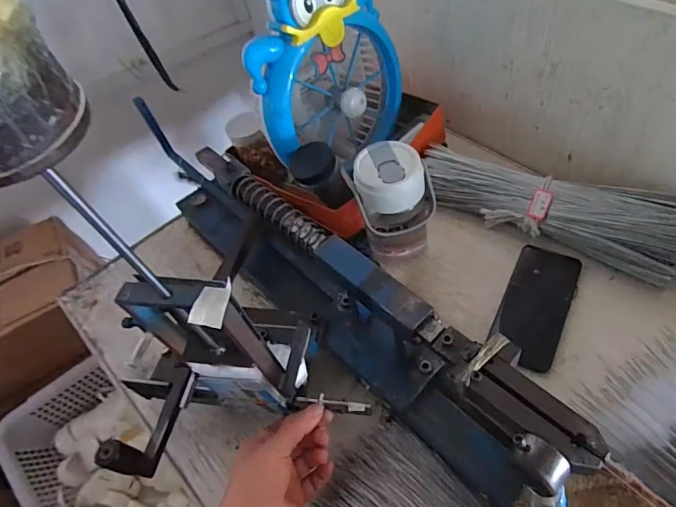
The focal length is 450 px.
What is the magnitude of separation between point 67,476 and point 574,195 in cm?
84.2

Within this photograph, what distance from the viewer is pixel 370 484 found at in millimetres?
442

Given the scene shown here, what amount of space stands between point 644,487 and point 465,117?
54.5cm

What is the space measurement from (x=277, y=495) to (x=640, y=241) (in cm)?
46.5

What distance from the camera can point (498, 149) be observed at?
66.9 centimetres

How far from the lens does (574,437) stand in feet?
0.945

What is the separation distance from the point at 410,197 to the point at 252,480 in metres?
0.316

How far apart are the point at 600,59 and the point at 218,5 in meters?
0.699

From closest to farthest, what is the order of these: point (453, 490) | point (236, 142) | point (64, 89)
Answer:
point (64, 89), point (453, 490), point (236, 142)

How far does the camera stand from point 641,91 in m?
0.453

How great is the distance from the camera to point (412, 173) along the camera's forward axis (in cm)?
48.9

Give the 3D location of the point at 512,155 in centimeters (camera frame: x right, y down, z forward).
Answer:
(27.1, -15.2, 65.0)

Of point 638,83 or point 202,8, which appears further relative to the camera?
point 202,8

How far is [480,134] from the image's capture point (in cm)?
68.1

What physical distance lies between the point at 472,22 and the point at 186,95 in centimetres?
60.4

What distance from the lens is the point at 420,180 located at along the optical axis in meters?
0.499

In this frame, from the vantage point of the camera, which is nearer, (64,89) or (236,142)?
(64,89)

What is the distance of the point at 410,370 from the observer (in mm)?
452

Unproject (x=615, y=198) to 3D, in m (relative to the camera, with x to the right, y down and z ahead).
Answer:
(0.338, -0.067, 0.493)

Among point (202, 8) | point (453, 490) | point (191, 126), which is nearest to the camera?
point (453, 490)

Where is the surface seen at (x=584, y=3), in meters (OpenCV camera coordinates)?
(0.268, -0.272, 0.445)

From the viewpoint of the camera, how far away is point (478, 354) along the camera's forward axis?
13.23 inches

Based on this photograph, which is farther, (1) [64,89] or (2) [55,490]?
(2) [55,490]
